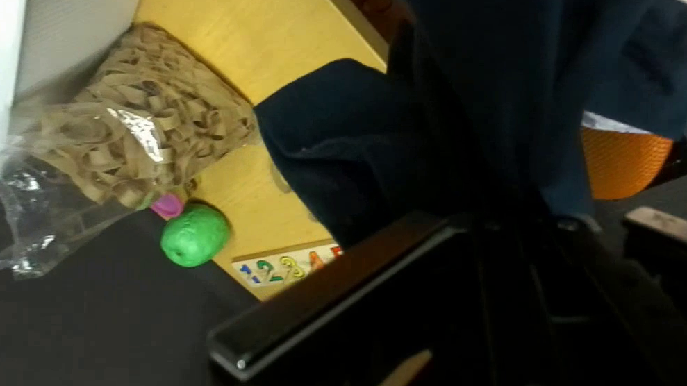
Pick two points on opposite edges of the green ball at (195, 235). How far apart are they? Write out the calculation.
True size ≈ 6.8 cm
Opposite edges: (178, 216), (213, 256)
Size in the image = √((213 - 178)² + (256 - 216)²) = 53 px
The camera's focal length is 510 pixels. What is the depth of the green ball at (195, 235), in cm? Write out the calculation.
Depth = focal length × true size / size in the image = 510 × 6.8 / 53 = 65.4 cm
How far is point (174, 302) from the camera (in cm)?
71.7
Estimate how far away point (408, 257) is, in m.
0.109
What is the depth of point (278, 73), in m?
0.535
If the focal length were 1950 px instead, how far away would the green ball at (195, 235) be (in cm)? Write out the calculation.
Depth = focal length × true size / size in the image = 1950 × 6.8 / 53 = 250.2 cm
